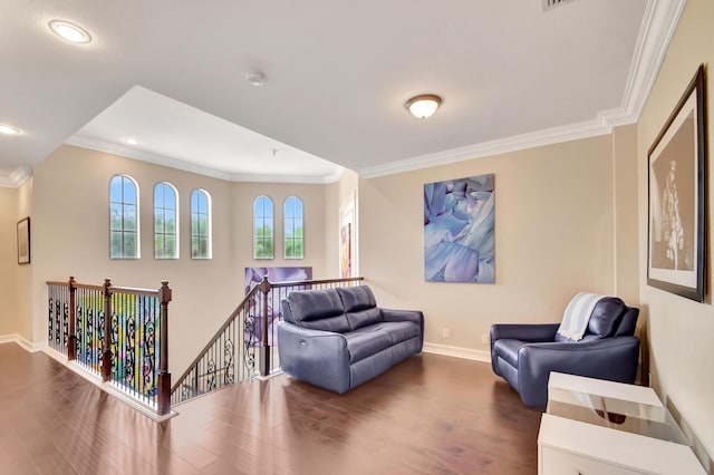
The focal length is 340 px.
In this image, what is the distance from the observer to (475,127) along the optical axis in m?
3.85

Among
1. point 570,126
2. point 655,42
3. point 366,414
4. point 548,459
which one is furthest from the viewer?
point 570,126

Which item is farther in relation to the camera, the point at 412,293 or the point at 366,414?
the point at 412,293

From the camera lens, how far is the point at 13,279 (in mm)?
5691

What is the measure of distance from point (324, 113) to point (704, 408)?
337 centimetres

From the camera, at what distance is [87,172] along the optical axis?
547cm

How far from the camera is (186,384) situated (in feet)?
21.5

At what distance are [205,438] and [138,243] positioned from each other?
4.76 meters

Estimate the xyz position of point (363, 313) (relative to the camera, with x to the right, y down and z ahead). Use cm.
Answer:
(8, 101, 453)

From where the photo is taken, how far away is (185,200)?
687cm

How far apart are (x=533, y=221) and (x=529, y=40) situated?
2299 mm

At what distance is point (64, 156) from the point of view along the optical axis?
5238mm

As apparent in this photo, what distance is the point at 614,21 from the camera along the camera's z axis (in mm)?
2137

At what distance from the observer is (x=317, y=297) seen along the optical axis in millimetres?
4094

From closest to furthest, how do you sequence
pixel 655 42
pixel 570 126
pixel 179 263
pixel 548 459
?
pixel 548 459 < pixel 655 42 < pixel 570 126 < pixel 179 263

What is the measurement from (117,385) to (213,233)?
4.15 m

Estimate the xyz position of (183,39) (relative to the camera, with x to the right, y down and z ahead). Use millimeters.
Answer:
(-1134, -1295, 2240)

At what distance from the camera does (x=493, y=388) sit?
3434mm

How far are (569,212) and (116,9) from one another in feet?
14.3

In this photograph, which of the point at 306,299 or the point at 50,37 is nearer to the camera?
the point at 50,37

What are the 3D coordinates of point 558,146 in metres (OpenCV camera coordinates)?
(2.31, -1.04, 3.93)

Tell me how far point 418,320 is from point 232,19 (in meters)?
3.78

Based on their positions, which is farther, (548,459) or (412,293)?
(412,293)
